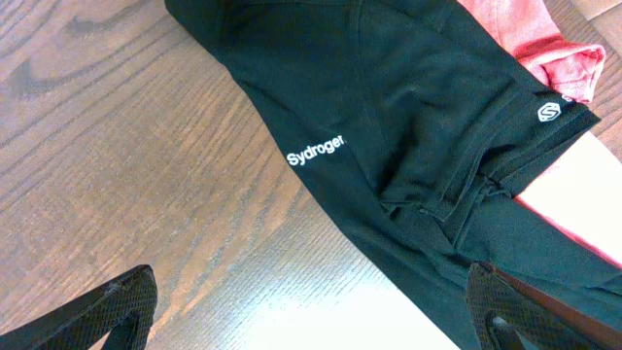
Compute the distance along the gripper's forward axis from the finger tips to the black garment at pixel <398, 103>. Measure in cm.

22.7 cm

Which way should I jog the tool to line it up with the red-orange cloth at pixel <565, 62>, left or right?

right

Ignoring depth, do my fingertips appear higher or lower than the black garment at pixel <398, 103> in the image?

lower

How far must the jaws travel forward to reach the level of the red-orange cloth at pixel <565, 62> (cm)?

23.5 cm

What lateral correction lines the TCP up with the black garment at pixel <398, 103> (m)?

right 0.084 m

